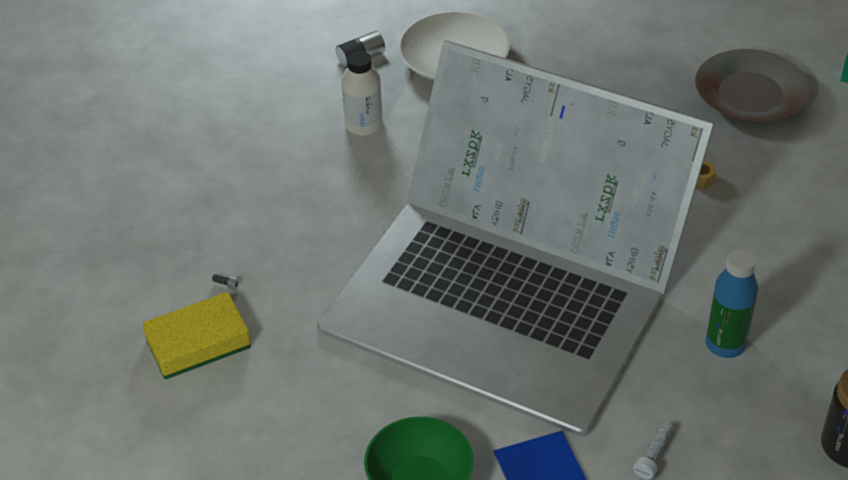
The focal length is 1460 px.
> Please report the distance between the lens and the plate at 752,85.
6.4 feet or so.
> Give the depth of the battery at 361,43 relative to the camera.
Somewhere near 6.6 feet.
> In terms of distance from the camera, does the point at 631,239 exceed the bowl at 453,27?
nope
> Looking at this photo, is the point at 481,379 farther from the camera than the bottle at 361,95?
nope
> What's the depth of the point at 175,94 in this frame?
Looks like 6.5 feet.
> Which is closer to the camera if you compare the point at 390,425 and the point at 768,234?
That would be the point at 390,425.
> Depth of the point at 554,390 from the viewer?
About 5.2 feet from the camera.
